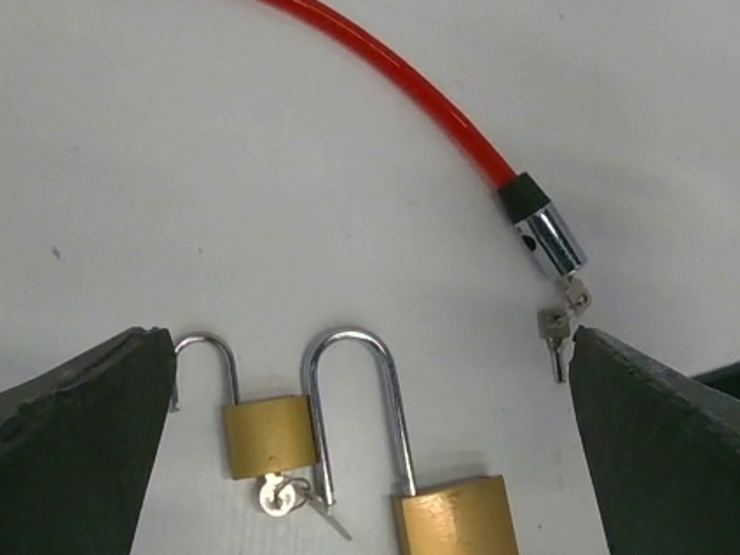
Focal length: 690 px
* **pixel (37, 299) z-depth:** 281mm.
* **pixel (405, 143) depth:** 371mm.
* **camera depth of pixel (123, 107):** 313mm.
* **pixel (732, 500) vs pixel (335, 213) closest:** Pixel (732, 500).
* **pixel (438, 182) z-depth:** 375mm.
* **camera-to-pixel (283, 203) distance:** 335mm.
